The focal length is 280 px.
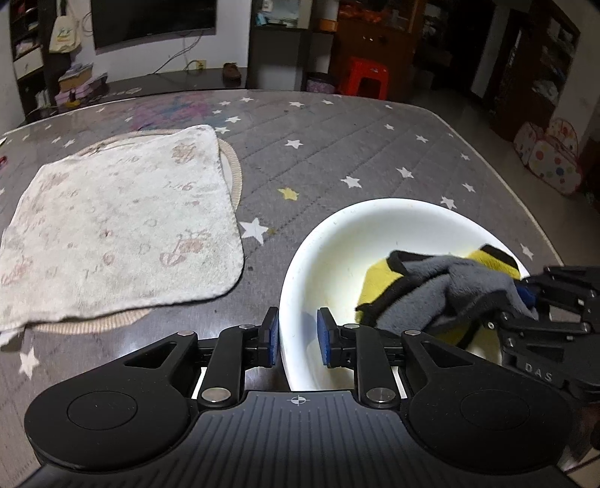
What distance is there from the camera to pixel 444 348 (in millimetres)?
80

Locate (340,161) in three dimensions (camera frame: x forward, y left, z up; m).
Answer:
(0.336, -0.052, 0.105)

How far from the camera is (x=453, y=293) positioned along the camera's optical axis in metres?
0.15

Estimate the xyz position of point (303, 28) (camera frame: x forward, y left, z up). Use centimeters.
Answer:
(142.3, -3.1, 142.1)

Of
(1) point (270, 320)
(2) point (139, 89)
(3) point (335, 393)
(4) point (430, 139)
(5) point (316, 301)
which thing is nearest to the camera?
(3) point (335, 393)

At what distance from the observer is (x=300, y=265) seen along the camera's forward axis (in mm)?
164

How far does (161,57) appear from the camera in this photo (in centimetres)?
166.8

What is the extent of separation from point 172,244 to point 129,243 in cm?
4.4

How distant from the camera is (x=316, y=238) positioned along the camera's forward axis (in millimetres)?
179

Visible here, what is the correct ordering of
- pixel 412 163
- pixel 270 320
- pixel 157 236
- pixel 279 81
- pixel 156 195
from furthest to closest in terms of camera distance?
pixel 279 81, pixel 412 163, pixel 156 195, pixel 157 236, pixel 270 320

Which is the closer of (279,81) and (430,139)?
(430,139)

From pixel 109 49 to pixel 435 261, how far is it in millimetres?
2635

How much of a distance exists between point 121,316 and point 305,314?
13.7 cm

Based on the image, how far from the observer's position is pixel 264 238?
0.24 metres

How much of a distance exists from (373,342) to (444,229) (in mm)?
175

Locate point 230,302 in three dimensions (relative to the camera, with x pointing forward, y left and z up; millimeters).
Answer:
(194, 48, -40)

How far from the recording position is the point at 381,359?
0.08 metres

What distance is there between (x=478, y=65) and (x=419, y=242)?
5399 millimetres

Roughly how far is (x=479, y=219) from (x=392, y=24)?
2.41 m

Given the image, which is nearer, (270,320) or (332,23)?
(270,320)

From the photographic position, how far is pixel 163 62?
5.612 feet

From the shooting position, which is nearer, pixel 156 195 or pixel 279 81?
pixel 156 195

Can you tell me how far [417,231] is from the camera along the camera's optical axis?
0.22 meters
